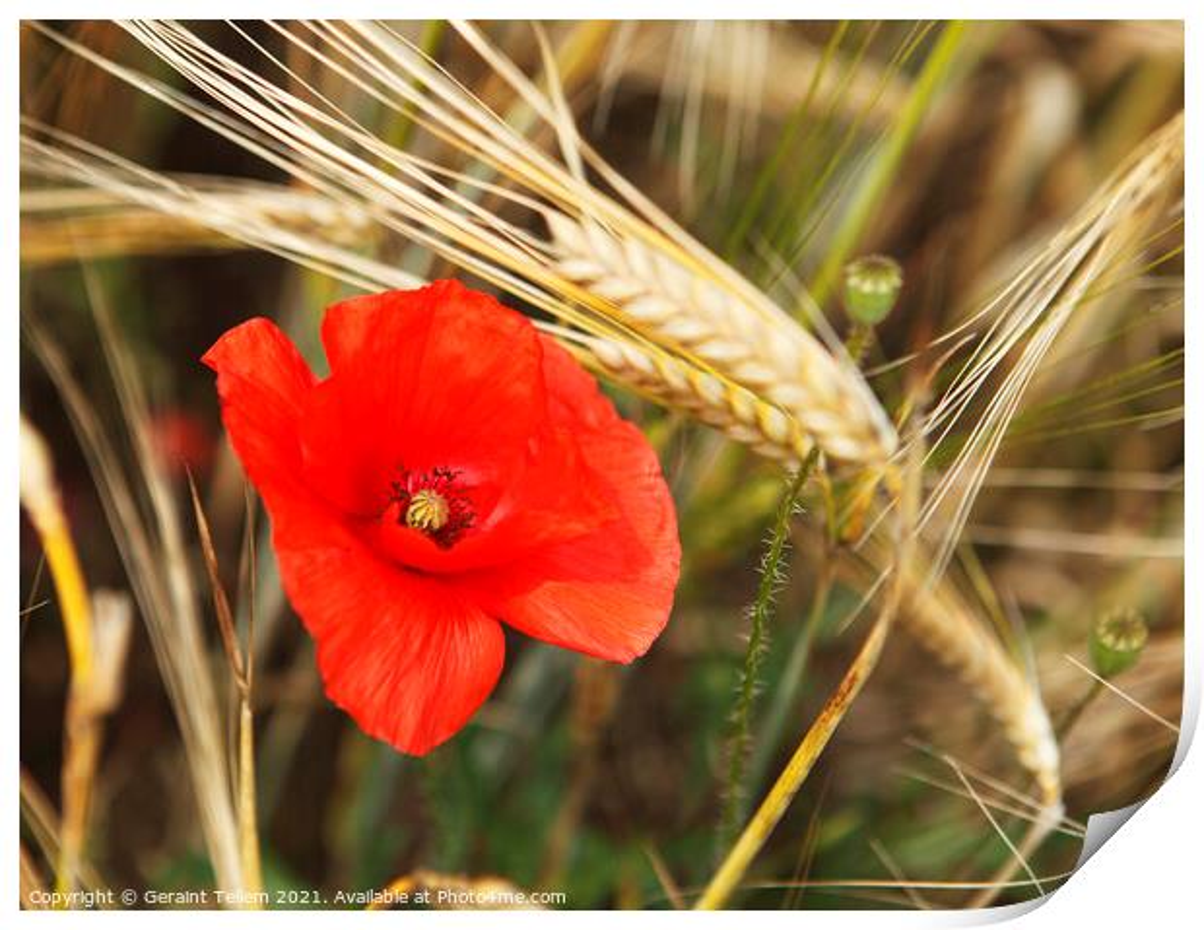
[request] Say how far the golden wheat stalk at <503, 245> is from the flower stem at <758, 651>. (Unit: inches)
[reply] 2.9 in
[request] What's the distance between the red poppy flower at <445, 499> and the poppy petal at <616, 554>? (Unit: inches)
[reply] 1.1 in
[request] depth from camera for the flower stem at <758, 651>
(Unit: inches)
[reply] 12.3 in
[request] Using depth, how far is the seed pod at <872, 288> from the surface at <1059, 179>? (Unit: inches)
[reply] 3.0 in
[request] Does the red poppy flower at <445, 499> sit beyond the 5 in mark from the camera? True or false?
[reply] True
[request] So how far away from us is the poppy petal at <616, 554> in this picture? (Unit: inches)
[reply] 12.2 in
